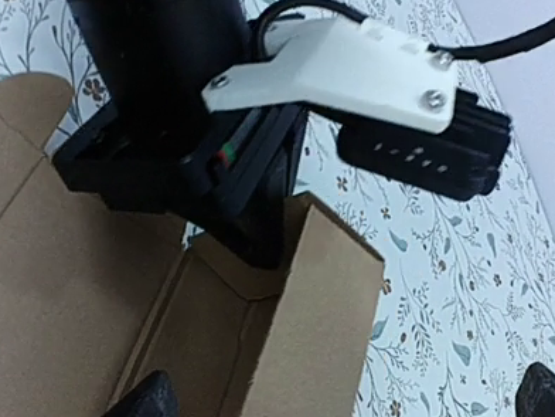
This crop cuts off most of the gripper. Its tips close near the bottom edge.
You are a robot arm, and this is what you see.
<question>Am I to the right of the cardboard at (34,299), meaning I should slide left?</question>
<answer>Yes.</answer>
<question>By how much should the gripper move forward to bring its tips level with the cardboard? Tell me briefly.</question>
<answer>Looks like 7.2 cm.</answer>
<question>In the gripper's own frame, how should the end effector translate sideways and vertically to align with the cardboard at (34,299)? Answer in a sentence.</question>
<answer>It's 13.8 cm left and 5.0 cm down in the gripper's frame.</answer>
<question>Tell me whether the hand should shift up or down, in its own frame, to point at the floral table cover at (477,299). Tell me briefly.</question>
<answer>The gripper should go down.</answer>
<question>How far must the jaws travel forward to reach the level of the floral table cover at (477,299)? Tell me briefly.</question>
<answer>30.9 cm along the approach axis.</answer>
